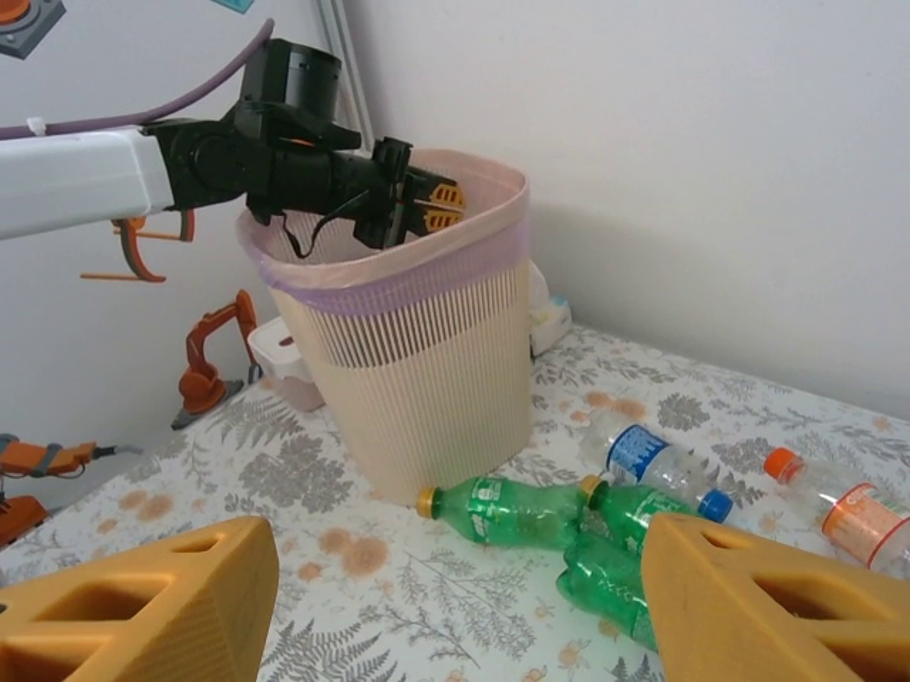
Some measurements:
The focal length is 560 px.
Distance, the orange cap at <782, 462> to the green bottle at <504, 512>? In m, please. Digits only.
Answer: 0.264
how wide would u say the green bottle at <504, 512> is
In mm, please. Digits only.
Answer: 59
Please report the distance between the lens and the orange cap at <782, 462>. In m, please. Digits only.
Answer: 0.517
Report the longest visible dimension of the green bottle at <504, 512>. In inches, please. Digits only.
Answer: 6.1
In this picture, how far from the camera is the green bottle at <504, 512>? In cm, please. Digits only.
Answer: 50.8
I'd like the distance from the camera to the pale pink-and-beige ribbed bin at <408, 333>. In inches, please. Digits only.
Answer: 18.2
